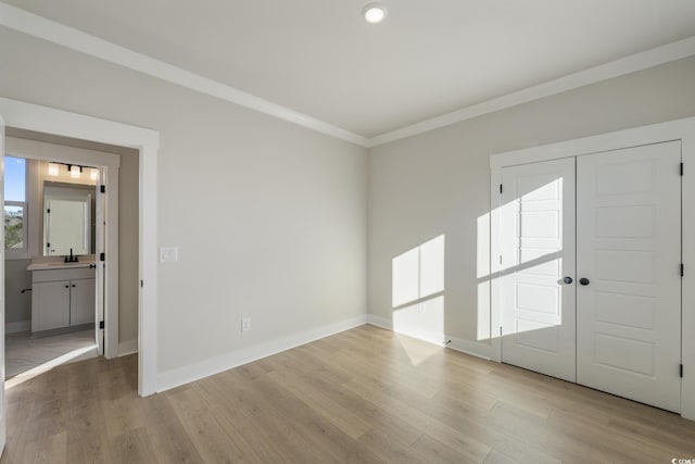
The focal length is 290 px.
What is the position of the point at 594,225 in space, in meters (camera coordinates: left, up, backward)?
(-2.28, 0.06, -2.70)

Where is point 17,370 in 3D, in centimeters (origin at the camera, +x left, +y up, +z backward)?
(333, -139, -295)

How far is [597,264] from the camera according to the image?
2.70m

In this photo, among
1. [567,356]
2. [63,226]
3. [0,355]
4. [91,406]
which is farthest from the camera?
[63,226]

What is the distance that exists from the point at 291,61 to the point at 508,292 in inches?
127

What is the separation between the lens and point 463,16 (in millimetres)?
2066

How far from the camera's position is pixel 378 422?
2.23m

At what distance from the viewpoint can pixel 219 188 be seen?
9.98 ft

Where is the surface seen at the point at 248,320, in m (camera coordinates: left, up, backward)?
(1.11, -0.98, -3.27)

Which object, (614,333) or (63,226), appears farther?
(63,226)

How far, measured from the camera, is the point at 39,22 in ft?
6.86

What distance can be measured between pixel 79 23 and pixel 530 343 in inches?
189

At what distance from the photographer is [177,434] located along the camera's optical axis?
2.08 m

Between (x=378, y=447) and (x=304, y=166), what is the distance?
10.1 ft

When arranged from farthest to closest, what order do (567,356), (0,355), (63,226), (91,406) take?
1. (63,226)
2. (567,356)
3. (91,406)
4. (0,355)

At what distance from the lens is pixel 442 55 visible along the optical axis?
8.26ft

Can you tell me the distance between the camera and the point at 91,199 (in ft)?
16.0

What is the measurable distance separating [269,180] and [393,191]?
1856mm

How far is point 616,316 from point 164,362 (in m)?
4.10

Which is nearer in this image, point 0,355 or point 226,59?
point 0,355

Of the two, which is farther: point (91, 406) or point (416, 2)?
point (91, 406)

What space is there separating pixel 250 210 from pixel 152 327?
1444 mm

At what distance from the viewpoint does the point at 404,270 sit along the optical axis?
423 cm
